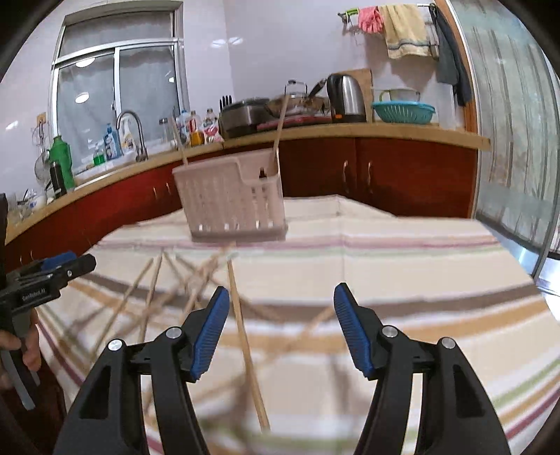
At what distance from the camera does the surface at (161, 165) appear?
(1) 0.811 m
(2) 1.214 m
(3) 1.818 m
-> (1)
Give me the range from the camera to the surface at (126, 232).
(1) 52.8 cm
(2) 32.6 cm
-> (1)
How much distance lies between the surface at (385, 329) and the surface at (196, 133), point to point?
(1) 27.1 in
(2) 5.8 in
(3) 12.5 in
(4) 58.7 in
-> (4)
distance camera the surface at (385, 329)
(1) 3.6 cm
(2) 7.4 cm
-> (2)
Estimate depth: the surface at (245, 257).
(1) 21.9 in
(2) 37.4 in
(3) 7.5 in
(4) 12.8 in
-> (4)
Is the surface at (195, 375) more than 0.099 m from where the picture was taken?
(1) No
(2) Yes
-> (1)
